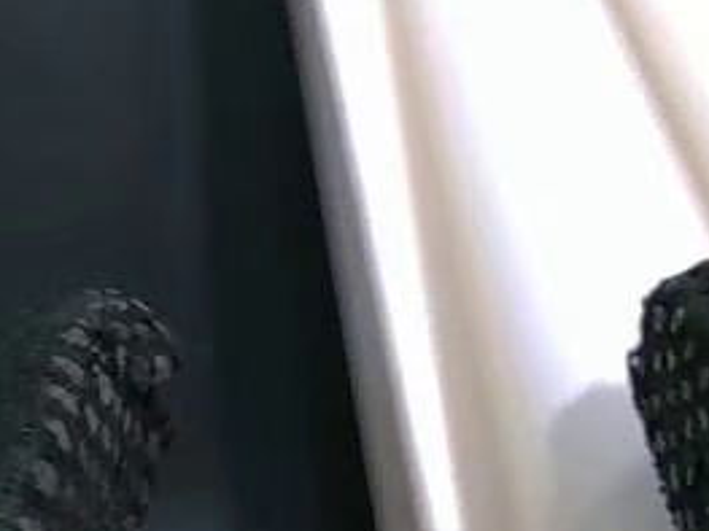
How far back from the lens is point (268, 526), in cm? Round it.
15 cm
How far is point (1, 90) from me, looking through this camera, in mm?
202 mm
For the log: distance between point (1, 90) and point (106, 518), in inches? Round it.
6 in
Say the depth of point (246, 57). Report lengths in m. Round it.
0.21 m
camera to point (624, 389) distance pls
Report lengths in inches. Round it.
4 in
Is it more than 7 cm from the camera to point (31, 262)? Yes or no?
Yes
